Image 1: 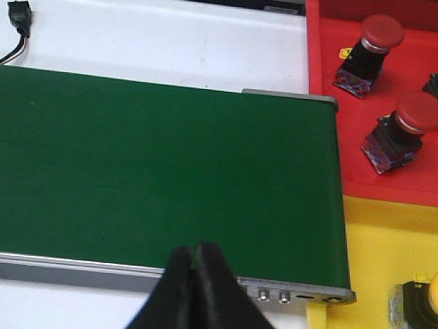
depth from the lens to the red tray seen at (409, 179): 41.1 cm
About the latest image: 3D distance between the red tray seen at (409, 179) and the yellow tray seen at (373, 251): 8.2 cm
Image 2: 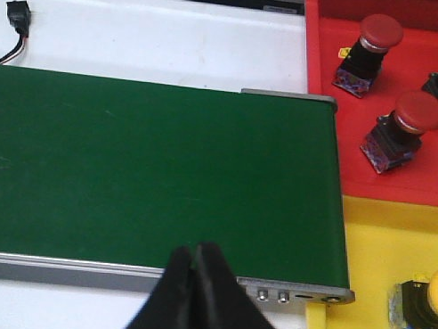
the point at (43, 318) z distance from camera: 32.1 cm
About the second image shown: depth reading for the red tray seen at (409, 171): 41.6 cm
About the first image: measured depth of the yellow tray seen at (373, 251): 37.5 cm
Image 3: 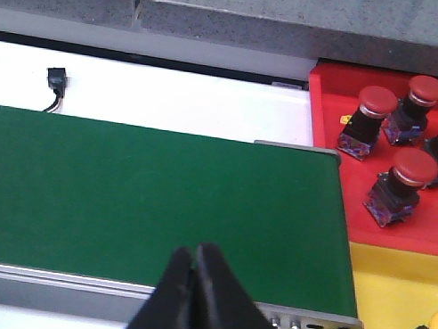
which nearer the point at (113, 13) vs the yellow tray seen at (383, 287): the yellow tray seen at (383, 287)
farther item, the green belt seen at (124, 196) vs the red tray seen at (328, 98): the red tray
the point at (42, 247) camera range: 30.3 cm
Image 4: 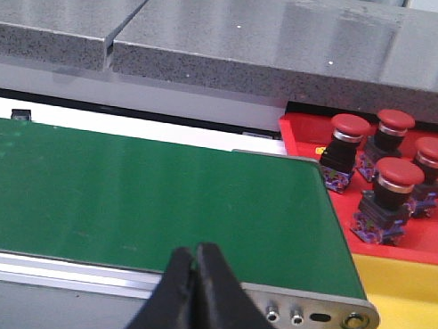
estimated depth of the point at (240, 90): 51.9 cm
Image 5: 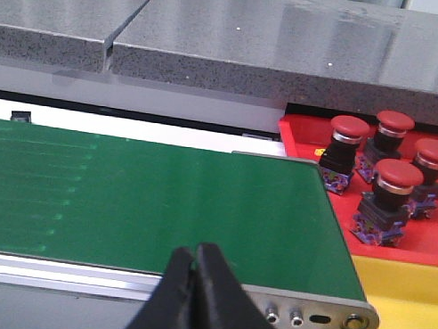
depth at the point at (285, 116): 54.6 cm
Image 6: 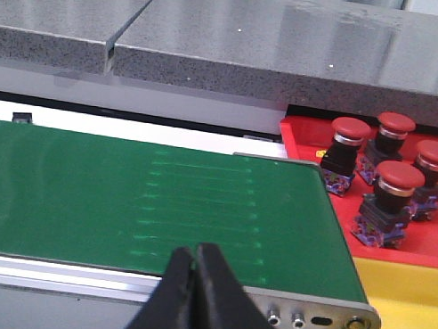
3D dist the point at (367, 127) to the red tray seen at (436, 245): 12.7 cm
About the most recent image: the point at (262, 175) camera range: 35.4 cm
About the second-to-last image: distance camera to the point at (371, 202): 39.4 cm
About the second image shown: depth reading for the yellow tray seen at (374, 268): 36.8 cm
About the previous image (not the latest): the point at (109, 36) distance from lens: 51.0 cm
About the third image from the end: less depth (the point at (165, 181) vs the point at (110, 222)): the point at (110, 222)
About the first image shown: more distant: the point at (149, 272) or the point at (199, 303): the point at (149, 272)
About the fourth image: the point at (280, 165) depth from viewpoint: 36.6 cm
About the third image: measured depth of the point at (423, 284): 40.2 cm
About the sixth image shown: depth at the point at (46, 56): 49.8 cm
